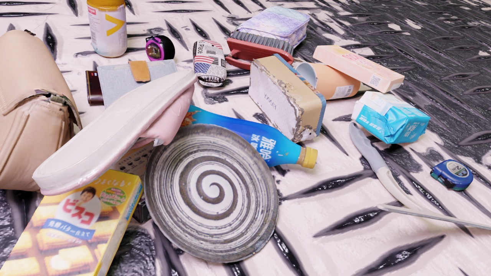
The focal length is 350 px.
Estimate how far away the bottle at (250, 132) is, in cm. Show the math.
Endpoints: (188, 107), (314, 165)
Physical span: about 20.6 cm
Span in the image = sqrt((314 - 188)^2 + (165 - 107)^2) = 139 px
Distance = focal length * physical span / span in the image = 350 * 20.6 / 139 = 51.9 cm
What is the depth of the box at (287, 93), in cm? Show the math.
Endpoints: (250, 65), (319, 131)
Physical span: about 16.8 cm
Span in the image = sqrt((319 - 250)^2 + (131 - 65)^2) = 95 px
Distance = focal length * physical span / span in the image = 350 * 16.8 / 95 = 61.9 cm
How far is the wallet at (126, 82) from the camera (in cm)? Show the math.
Endpoints: (100, 86), (177, 70)
Physical span: about 13.1 cm
Span in the image = sqrt((177 - 100)^2 + (86 - 70)^2) = 79 px
Distance = focal length * physical span / span in the image = 350 * 13.1 / 79 = 58.0 cm
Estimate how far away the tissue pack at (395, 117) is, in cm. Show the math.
Endpoints: (356, 101), (418, 138)
Physical span: about 12.7 cm
Span in the image = sqrt((418 - 356)^2 + (138 - 101)^2) = 72 px
Distance = focal length * physical span / span in the image = 350 * 12.7 / 72 = 61.7 cm
